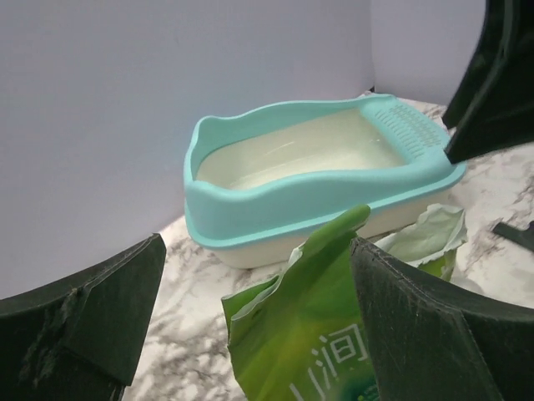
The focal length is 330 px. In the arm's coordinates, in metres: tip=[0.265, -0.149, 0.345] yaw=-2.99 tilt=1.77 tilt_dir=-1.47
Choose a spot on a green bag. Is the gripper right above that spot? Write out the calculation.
Green bag: at (297, 348)
Spot straight below the gripper: (303, 370)
Error right in the image ~ -0.001 m
Error up in the image ~ 0.008 m
Image right, in the arm's axes = (cos(yaw), sin(yaw)) = (cos(-2.99), sin(-2.99)) = (-0.989, -0.151)
Image up, in the arm's axes = (-sin(yaw), cos(yaw)) = (0.151, -0.989)
Move = error right * image right + error up * image up = -0.001 * (-0.989, -0.151) + 0.008 * (0.151, -0.989) = (0.002, -0.008) m
Target = tip + move = (0.265, -0.149) + (0.002, -0.008) = (0.267, -0.157) m
Length of the move = sqrt(0.002**2 + (-0.008)**2) = 0.008 m
Lined up (within 0.02 m)? 0.008 < 0.02, so yes
